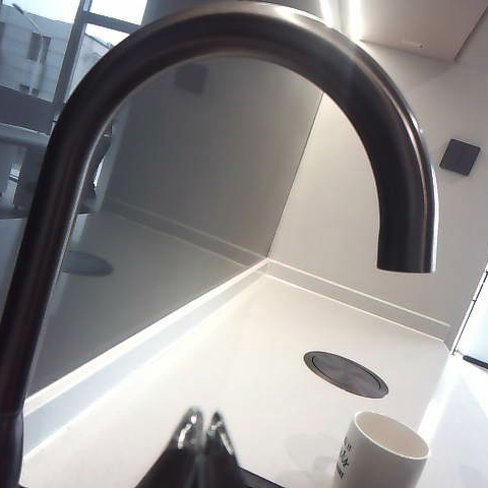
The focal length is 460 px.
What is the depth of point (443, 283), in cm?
131.2
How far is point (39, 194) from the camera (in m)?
0.255
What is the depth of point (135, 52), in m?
0.230
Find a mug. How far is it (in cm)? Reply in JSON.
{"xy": [379, 452], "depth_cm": 47.9}
